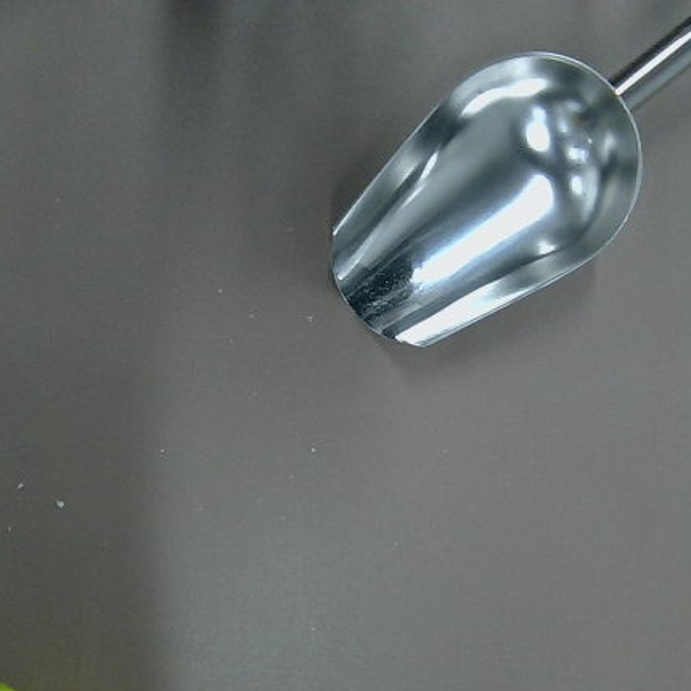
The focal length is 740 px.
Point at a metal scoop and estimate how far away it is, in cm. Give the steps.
Position in the image: (497, 195)
Endpoints: (478, 71), (625, 219)
Size in the image = √((625 − 478)² + (219 − 71)²) = 209 px
Actual size ≈ 9.2 cm
Distance = focal length × actual size / size in the image = 740 × 9.2 / 209 = 32.6 cm
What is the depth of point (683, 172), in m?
0.379
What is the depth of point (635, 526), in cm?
37.8
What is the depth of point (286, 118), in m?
0.352
